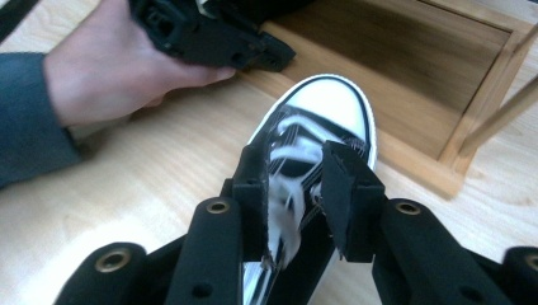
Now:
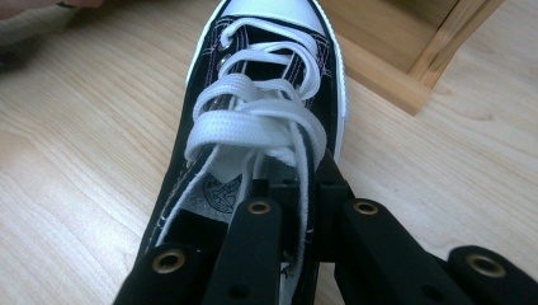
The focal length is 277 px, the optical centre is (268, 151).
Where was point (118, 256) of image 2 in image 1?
out of view
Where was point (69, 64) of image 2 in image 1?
[130, 154]
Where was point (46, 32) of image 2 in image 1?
[112, 125]
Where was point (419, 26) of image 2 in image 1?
[444, 111]
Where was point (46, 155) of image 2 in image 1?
[108, 241]
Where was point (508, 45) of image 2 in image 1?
[535, 126]
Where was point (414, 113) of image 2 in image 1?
[448, 199]
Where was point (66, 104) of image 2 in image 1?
[127, 192]
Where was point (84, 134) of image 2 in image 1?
[141, 220]
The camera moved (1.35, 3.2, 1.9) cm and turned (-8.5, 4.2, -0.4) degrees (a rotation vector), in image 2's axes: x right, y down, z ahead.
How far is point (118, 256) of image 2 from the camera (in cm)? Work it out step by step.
Same point in image 1: out of view, so can't triangulate
Estimated depth ≈ 15.8 cm
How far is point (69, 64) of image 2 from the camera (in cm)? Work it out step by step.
Same point in image 1: (130, 154)
Lens distortion: small
Without the rotation = (130, 154) rotated by (8.5, -4.2, 0.4) degrees = (102, 111)
Shift in y = 111 − 64 = 47 px
Pixels from centre = 111 − 151 = -40 px
Depth = (focal length × move down − pixels from centre × move ahead) / shift = (277 × 3.2 − (-40) × 1.9) / 47 = (886.4 − (-76)) / 47 = 962.4 / 47 = 20.5 cm
